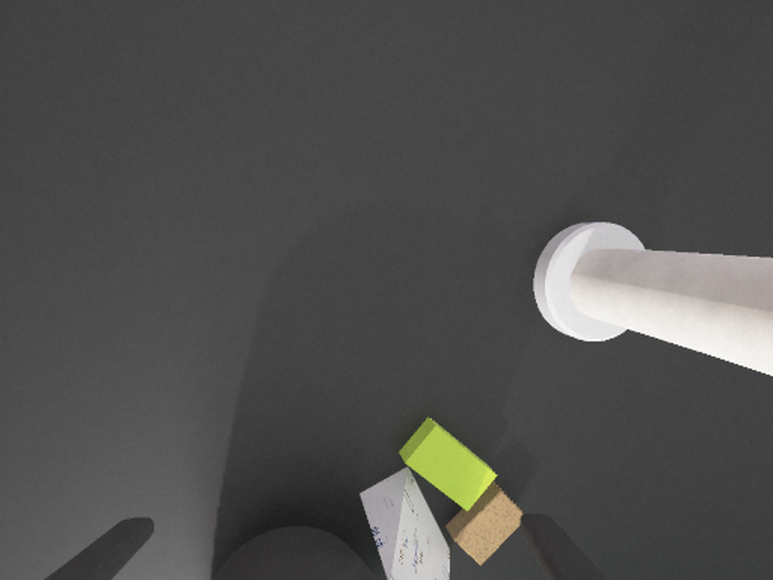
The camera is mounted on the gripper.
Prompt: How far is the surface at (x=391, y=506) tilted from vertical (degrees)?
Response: 0 deg

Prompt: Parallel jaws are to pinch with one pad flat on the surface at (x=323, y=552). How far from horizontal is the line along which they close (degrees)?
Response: 10 deg

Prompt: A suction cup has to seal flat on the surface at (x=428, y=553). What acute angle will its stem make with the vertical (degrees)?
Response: 68 deg

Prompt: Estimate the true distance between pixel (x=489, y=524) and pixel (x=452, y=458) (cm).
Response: 6 centimetres

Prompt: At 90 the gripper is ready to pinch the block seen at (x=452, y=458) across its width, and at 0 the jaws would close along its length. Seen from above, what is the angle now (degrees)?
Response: 42 deg

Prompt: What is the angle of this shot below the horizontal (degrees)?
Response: 76 deg

